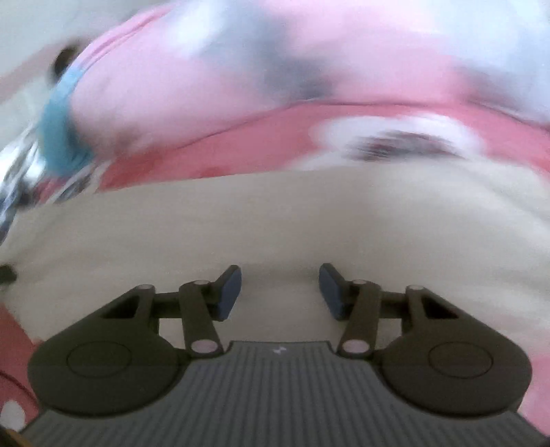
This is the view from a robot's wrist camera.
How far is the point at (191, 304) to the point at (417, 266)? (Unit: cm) 12.8
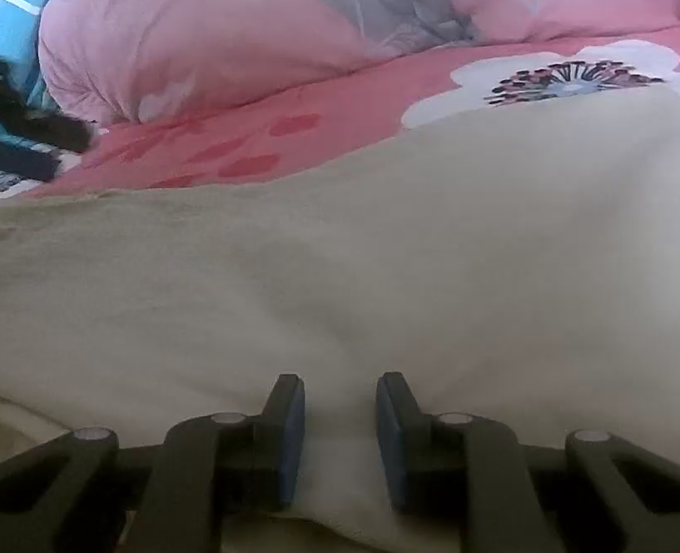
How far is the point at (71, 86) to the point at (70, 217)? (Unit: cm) 48.2
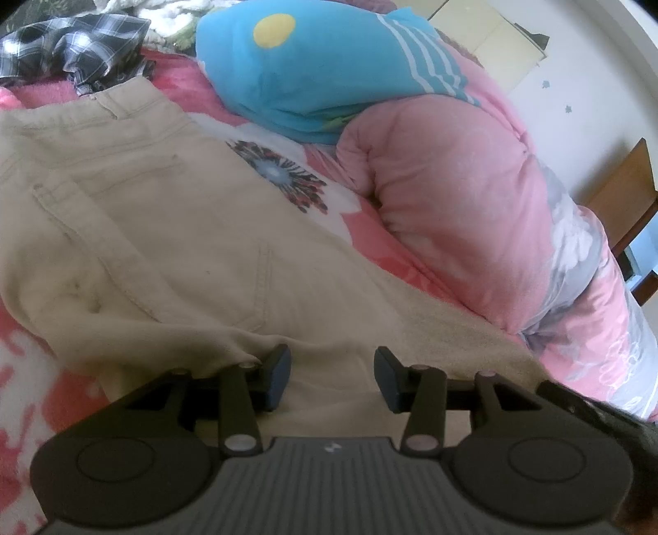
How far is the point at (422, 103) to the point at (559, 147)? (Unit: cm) 228.4
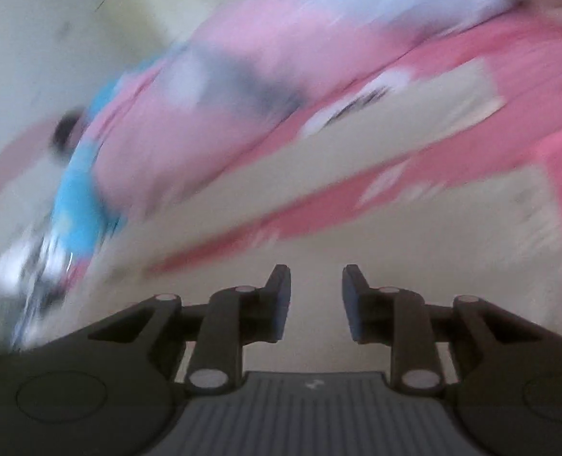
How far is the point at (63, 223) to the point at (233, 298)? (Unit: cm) 90.5
